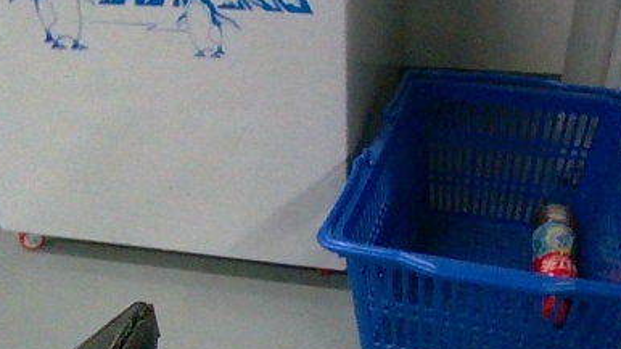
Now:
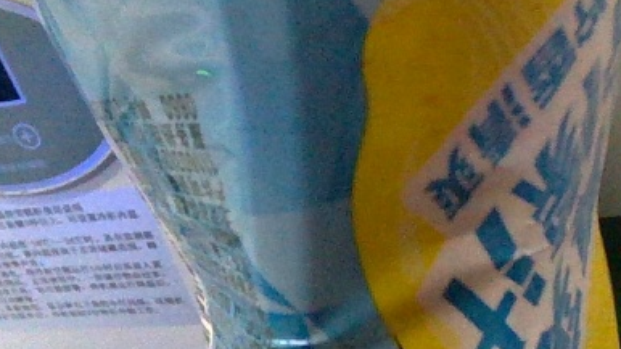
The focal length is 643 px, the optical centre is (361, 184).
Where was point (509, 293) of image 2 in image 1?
out of view
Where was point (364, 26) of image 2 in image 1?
out of view
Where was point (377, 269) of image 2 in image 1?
out of view
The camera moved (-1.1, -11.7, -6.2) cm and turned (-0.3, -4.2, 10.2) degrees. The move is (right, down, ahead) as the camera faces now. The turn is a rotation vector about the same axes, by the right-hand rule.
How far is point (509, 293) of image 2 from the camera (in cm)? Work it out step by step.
In image 1: out of view, so can't triangulate
Depth ≈ 6.0 cm
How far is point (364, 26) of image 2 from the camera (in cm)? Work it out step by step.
In image 1: out of view, so can't triangulate
Depth ≈ 5.1 cm
